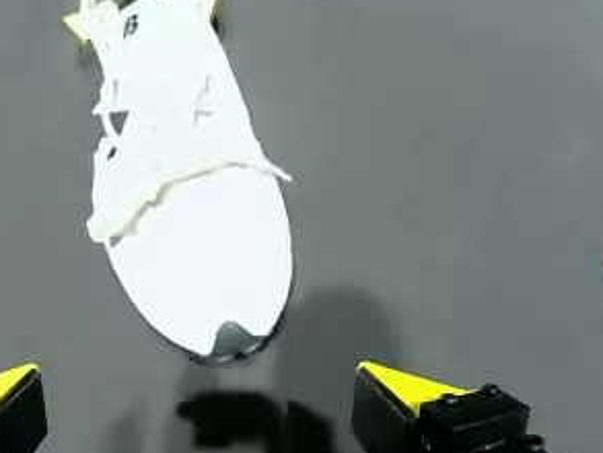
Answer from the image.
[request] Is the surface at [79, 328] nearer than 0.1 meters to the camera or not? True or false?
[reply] False
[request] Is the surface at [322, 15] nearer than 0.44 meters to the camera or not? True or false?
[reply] True
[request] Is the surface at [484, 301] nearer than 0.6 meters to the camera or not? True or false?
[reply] True
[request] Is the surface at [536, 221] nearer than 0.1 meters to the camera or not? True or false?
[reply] False
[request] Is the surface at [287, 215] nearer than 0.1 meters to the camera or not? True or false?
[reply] False
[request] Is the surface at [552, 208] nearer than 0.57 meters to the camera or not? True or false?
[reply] True
